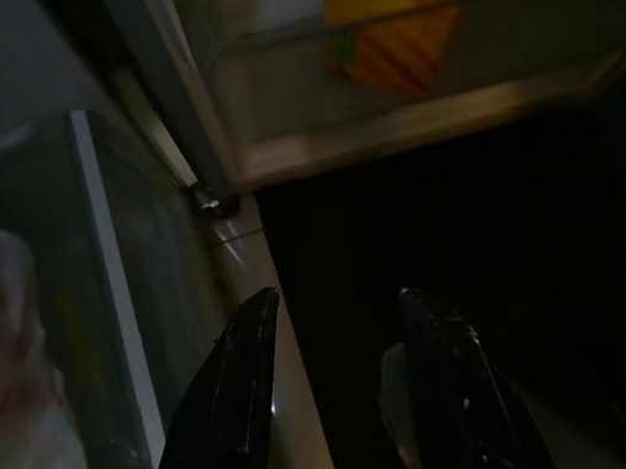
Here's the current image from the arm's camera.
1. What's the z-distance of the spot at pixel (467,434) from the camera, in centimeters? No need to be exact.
That's 7 centimeters.
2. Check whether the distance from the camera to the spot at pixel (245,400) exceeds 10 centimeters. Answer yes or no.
no
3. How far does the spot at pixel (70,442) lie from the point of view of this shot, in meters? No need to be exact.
It's 0.25 meters away.
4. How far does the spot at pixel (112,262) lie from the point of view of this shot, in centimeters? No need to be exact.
Somewhere near 30 centimeters.
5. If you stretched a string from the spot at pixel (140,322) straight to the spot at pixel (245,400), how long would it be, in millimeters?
247 millimeters or so.
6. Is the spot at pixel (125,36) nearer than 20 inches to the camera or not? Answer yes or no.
yes
